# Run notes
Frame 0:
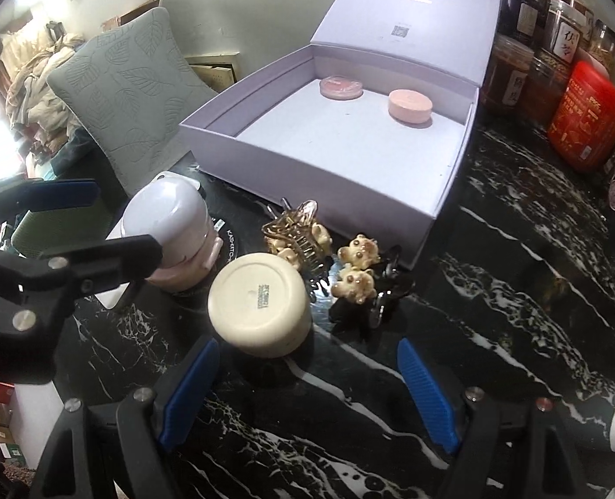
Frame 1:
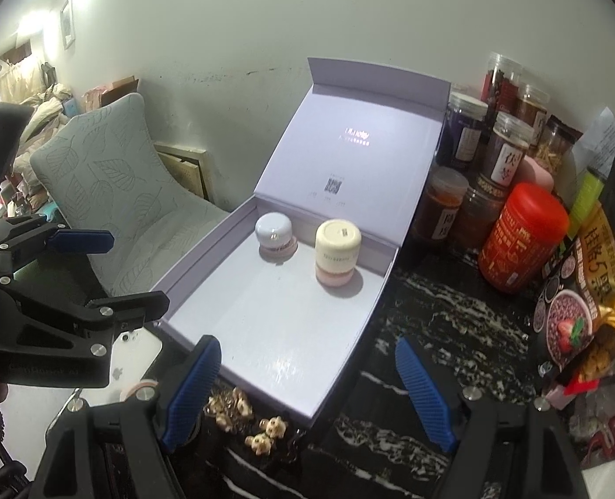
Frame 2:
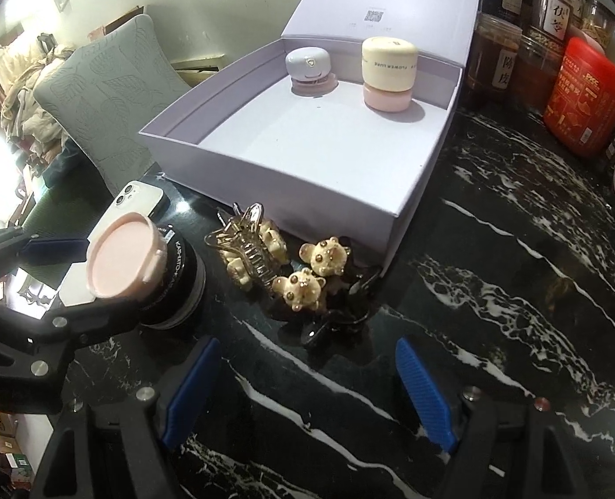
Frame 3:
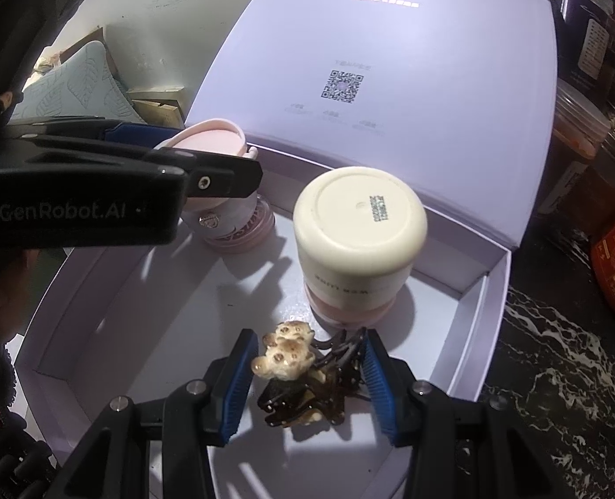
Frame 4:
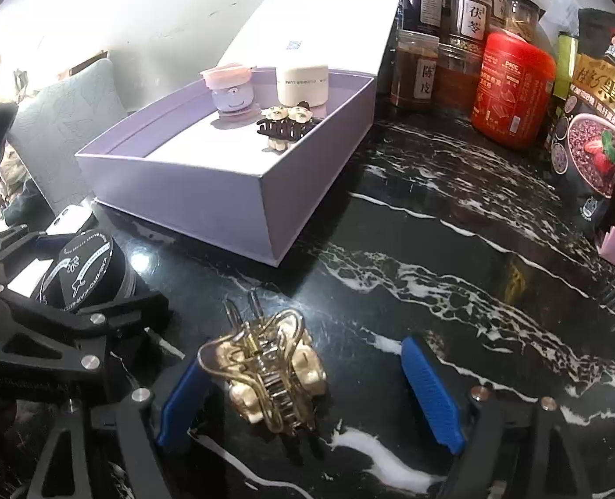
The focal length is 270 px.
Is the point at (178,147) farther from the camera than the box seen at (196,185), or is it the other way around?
the point at (178,147)
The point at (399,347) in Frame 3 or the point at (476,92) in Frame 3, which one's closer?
the point at (476,92) in Frame 3
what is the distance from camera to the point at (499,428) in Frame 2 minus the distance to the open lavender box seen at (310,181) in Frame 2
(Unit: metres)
-0.075m
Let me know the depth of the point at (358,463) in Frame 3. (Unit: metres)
0.103m
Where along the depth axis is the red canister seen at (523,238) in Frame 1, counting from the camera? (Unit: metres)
0.277m
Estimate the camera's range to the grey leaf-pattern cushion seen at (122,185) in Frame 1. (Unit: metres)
0.640m
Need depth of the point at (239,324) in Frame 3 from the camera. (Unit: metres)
0.145m
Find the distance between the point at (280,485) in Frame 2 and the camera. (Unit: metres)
0.105m
